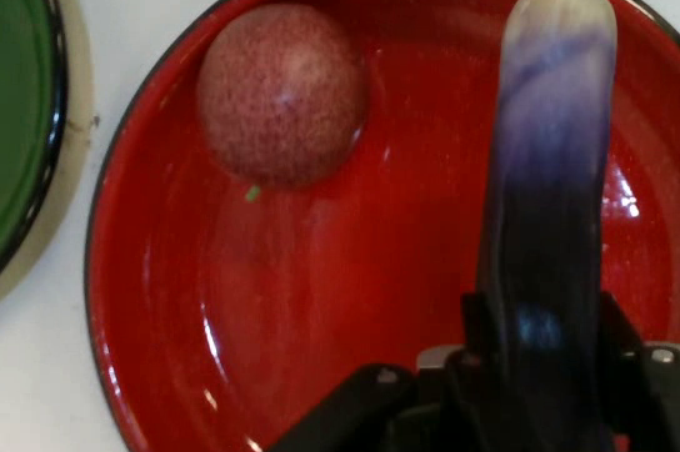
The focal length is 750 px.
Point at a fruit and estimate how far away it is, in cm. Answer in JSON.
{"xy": [281, 81], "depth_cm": 25.6}
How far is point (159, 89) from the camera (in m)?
0.28
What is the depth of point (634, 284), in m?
0.29
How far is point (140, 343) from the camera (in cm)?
30.0
